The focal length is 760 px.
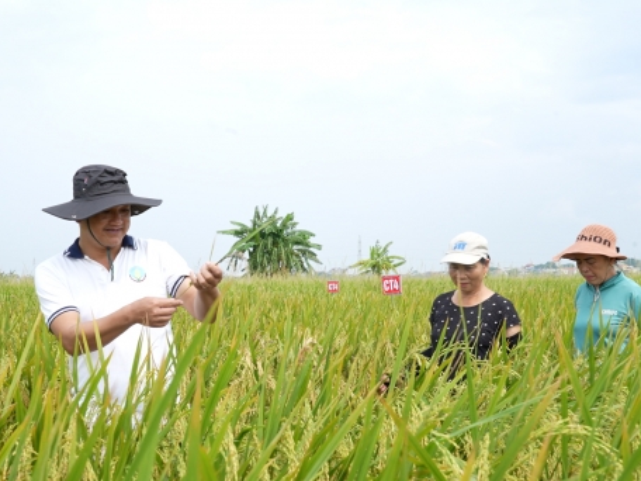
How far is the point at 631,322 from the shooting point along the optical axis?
2544 mm

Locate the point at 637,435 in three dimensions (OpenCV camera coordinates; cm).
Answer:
(60, 37, 144)

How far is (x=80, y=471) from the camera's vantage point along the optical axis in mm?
889

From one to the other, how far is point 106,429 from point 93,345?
2.66ft

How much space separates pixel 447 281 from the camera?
11.8m

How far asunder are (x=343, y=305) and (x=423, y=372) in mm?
1838

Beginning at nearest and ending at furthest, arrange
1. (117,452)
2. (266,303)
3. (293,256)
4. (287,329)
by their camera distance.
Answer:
(117,452), (287,329), (266,303), (293,256)

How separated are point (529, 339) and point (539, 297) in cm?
266

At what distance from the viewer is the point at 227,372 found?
1273mm

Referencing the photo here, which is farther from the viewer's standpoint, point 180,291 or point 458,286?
point 458,286

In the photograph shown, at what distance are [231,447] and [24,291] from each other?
8205mm

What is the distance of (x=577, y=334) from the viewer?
3209 mm

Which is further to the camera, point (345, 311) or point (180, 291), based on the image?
point (345, 311)

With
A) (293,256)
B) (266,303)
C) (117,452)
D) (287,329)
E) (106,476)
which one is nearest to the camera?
(106,476)

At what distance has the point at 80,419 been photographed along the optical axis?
1239 millimetres

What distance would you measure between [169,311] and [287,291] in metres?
6.74

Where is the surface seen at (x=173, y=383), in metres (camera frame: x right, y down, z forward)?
(-0.21, 0.20, 1.08)

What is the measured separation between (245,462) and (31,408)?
1.07ft

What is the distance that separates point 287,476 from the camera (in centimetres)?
101

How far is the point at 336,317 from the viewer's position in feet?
6.92

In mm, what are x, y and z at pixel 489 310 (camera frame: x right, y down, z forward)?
(660, 271, 2964)

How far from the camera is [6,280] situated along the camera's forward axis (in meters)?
12.8

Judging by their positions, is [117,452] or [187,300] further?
[187,300]
